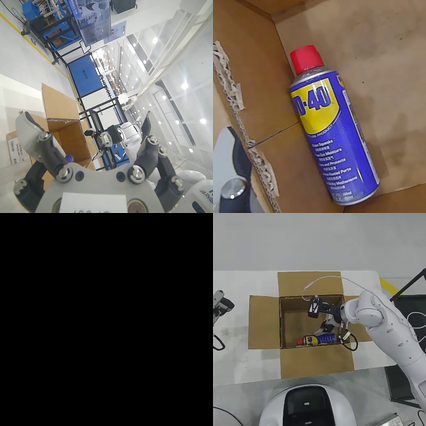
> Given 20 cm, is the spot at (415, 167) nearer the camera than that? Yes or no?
no
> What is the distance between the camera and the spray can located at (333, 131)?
26.1 cm
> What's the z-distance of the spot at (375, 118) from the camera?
30.8 cm
